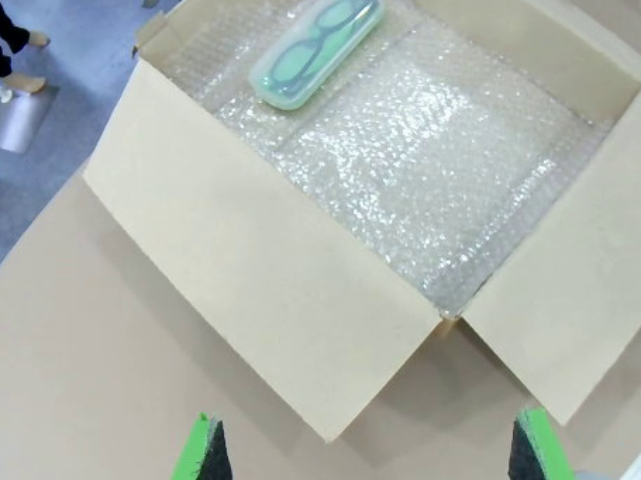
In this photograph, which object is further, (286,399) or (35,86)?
(35,86)

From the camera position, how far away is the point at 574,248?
1.022 feet

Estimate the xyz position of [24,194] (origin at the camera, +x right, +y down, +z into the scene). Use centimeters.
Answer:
(-108.7, -18.5, 166.0)

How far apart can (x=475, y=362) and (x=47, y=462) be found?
0.424 meters

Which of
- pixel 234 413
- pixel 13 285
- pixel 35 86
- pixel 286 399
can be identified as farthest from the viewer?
pixel 35 86

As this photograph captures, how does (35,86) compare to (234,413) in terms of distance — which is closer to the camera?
(234,413)

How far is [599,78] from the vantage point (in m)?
0.377

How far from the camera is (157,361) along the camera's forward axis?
1.446 ft

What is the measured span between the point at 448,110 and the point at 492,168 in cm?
7.0

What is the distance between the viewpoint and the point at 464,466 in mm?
370

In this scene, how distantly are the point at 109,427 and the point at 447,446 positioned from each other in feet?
1.008

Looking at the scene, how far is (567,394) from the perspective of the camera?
31.3cm

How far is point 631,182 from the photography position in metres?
0.322

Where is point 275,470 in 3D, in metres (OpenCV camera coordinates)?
(-0.039, 0.191, 0.394)

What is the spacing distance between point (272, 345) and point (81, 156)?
1.557 m

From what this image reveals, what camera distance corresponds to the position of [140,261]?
0.474 meters

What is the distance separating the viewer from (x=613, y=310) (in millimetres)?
318

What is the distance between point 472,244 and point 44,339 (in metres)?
0.428

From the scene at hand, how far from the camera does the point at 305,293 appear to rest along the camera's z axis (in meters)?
0.351

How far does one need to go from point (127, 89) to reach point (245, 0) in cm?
14.9

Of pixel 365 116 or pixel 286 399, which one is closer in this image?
pixel 286 399

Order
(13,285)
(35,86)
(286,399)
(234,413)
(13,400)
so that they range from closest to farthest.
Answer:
(286,399) < (234,413) < (13,400) < (13,285) < (35,86)

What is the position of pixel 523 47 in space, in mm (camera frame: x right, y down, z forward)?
(184, -182, 424)
